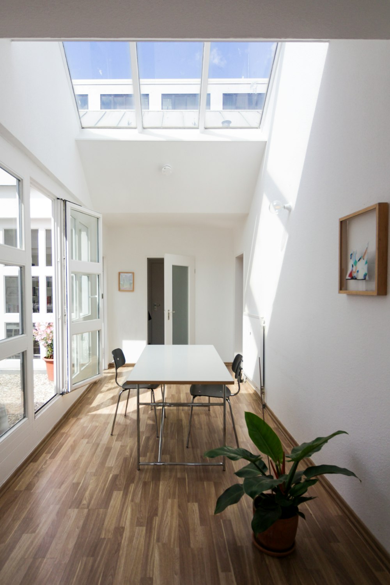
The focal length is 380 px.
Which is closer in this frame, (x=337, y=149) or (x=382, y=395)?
(x=382, y=395)

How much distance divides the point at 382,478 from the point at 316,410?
0.92 meters

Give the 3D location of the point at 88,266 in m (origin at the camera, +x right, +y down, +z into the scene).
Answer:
(-1.34, -0.33, 4.73)

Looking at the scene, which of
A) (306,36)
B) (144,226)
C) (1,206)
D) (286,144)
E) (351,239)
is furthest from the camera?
(144,226)

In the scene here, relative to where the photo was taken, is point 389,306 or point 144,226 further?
point 144,226

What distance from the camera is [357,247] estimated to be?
7.48ft

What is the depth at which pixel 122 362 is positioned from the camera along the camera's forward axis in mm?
4066

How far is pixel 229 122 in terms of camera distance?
4809mm

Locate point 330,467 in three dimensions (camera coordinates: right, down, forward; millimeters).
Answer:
(733, 945, 2023)

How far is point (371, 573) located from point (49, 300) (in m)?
5.89

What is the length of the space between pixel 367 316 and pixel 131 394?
3.82 meters

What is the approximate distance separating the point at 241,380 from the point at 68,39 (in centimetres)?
493

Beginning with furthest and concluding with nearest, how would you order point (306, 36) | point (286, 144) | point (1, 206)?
point (286, 144)
point (1, 206)
point (306, 36)

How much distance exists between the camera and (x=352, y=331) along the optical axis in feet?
7.64

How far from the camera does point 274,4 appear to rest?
157 centimetres

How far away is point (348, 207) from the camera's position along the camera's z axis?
94.6 inches

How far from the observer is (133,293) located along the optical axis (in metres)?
7.02

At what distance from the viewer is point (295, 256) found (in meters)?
3.49

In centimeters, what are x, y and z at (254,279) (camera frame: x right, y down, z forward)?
(84, -18, 536)

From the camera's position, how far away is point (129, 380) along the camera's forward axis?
2.96m

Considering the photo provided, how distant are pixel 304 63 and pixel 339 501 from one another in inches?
137

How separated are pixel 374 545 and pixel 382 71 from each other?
257 centimetres

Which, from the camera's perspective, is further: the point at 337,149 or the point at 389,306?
the point at 337,149
